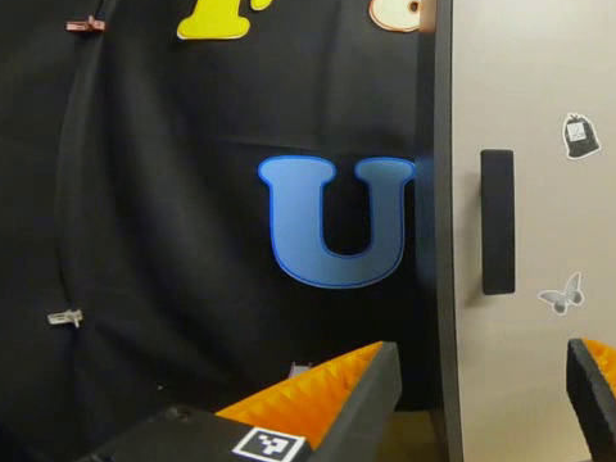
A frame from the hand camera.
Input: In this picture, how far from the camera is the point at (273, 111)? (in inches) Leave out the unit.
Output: 33.9
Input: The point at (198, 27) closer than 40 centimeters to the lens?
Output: no
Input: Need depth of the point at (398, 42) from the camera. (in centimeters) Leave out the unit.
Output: 84.1
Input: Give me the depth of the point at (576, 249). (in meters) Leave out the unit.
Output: 0.338
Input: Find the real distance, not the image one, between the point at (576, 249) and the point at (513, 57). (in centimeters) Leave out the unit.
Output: 23.6
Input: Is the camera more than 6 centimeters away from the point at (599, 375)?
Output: yes
